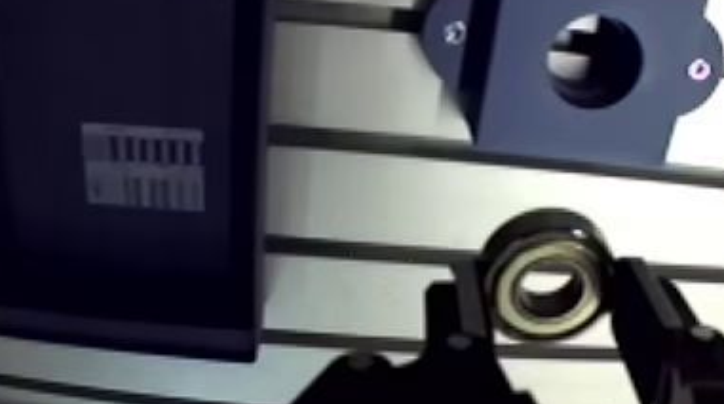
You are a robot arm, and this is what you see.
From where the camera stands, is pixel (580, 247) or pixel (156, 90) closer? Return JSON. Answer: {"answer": "pixel (580, 247)"}
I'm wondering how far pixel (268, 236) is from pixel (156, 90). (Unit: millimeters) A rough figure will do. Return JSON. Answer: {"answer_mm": 80}
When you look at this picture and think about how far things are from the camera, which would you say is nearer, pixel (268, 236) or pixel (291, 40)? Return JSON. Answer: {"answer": "pixel (291, 40)"}
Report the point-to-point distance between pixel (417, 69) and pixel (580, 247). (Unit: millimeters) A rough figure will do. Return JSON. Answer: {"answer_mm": 122}
